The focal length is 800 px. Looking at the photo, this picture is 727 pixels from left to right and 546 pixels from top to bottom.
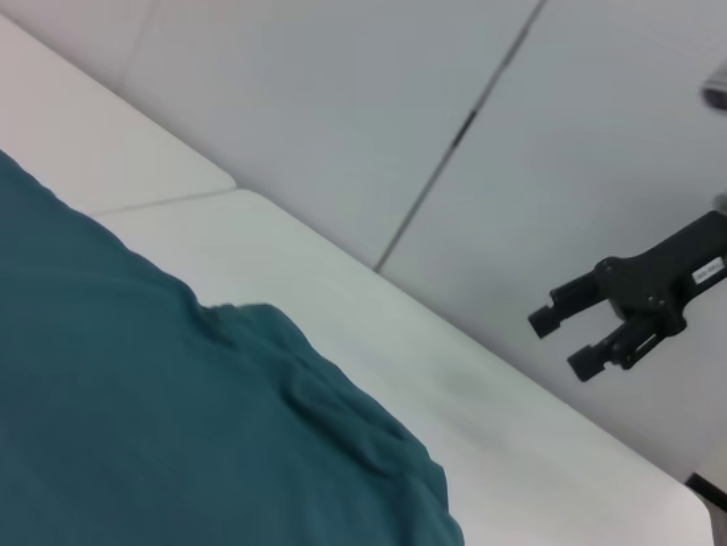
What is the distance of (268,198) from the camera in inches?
36.12

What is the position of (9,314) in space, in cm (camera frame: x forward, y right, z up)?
(48.7, -21.3, -2.5)

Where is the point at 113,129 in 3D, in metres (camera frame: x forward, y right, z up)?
(0.846, -0.263, 0.152)

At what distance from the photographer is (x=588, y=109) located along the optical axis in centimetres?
79.5

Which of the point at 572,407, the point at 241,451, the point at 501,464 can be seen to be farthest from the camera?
the point at 572,407

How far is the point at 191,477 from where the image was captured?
448 mm

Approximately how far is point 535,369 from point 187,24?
539 millimetres

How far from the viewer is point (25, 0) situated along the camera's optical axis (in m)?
0.959

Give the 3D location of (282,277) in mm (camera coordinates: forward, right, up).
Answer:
(745, -75, -4)

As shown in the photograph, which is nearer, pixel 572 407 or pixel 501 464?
pixel 501 464

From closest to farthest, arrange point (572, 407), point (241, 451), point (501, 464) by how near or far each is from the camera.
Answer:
point (241, 451) → point (501, 464) → point (572, 407)

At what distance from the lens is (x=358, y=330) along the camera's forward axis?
731 millimetres

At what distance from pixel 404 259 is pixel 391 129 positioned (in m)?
0.141

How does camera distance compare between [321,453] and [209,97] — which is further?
[209,97]

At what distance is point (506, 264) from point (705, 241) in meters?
0.301

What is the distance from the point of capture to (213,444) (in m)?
0.481

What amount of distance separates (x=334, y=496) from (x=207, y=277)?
243mm

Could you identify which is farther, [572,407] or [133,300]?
[572,407]

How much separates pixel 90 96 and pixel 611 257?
0.606 m

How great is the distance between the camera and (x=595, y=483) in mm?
716

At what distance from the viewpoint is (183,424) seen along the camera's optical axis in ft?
1.584

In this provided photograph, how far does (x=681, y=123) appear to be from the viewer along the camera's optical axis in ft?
2.535

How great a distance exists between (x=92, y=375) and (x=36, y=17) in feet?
2.126
